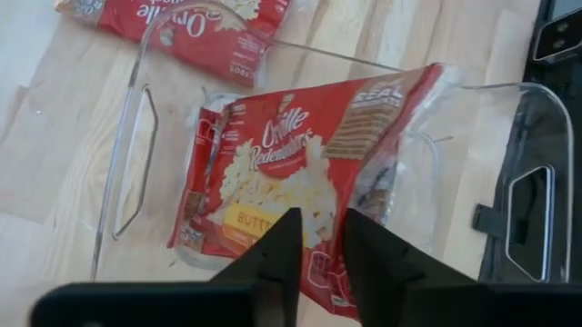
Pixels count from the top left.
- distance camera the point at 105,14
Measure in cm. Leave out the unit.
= 21.9
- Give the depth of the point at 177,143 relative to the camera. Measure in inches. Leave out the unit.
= 9.4
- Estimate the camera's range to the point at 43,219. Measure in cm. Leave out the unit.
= 21.3
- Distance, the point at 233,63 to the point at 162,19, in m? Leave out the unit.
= 0.062
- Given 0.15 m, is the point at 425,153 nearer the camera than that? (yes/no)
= No
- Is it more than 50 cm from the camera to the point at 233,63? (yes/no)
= No
